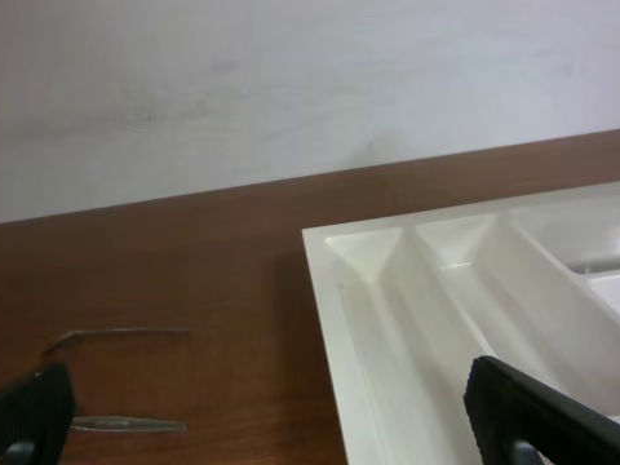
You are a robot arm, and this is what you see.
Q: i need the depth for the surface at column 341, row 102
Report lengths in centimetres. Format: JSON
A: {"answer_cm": 57.2}
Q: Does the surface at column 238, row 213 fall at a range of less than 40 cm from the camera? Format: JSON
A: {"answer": false}
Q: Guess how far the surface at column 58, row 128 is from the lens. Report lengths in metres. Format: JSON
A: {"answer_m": 0.541}
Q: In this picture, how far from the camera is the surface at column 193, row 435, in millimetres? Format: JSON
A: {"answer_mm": 271}
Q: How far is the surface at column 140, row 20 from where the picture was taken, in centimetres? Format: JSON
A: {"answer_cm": 49.6}
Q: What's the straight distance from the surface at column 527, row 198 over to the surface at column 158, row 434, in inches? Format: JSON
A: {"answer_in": 14.2}
